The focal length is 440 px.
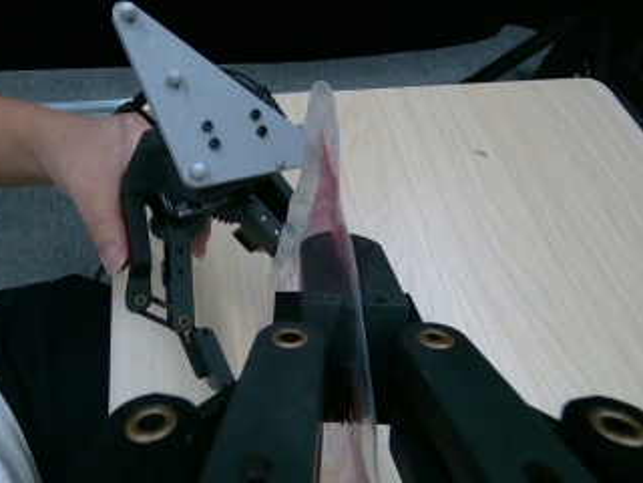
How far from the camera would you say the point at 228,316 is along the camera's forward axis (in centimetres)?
34.9

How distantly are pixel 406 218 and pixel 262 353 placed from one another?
36.8 centimetres

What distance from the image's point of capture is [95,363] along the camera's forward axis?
14.95 inches

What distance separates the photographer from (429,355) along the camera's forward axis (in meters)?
0.068

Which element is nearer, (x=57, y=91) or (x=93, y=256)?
(x=93, y=256)

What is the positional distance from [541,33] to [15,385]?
1.513 m

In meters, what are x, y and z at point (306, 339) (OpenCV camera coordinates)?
(-0.003, 0.016, 0.071)

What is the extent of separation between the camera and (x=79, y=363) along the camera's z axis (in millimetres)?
376

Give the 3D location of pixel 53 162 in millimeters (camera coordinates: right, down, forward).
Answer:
(-150, -44, 235)

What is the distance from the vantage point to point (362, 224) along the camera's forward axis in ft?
1.352

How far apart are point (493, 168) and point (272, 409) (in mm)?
465

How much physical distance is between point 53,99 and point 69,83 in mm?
75

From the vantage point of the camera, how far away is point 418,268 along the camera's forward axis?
0.395 m

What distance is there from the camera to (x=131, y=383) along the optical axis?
12.34 inches

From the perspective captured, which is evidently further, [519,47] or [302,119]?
[519,47]

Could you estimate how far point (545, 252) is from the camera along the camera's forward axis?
42.2 centimetres

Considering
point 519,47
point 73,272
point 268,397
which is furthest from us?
point 519,47

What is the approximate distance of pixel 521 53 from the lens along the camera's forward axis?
134.5cm

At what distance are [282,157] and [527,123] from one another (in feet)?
1.395

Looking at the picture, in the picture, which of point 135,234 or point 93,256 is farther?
point 93,256

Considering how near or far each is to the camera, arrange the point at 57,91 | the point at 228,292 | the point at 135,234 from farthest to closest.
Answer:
the point at 57,91, the point at 228,292, the point at 135,234

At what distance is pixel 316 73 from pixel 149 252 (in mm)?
1305

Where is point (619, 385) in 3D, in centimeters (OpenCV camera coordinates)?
(24.0, 11.6, 36.3)
